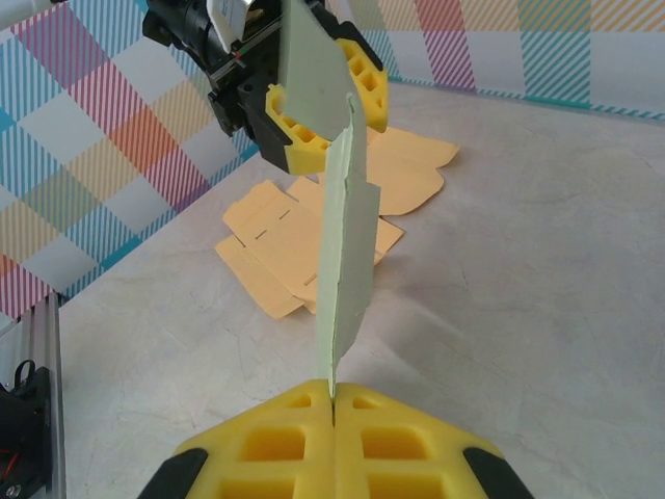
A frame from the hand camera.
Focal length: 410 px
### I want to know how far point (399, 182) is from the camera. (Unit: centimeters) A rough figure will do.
Its depth is about 53 centimeters.

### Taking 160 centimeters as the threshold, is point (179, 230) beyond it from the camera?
no

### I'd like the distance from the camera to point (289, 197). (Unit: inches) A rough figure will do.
It's about 24 inches away.

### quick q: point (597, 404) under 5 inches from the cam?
no

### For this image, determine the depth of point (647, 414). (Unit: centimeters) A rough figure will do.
That's 26 centimeters.

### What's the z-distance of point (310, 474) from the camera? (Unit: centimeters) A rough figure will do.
Point (310, 474) sits about 6 centimeters away.

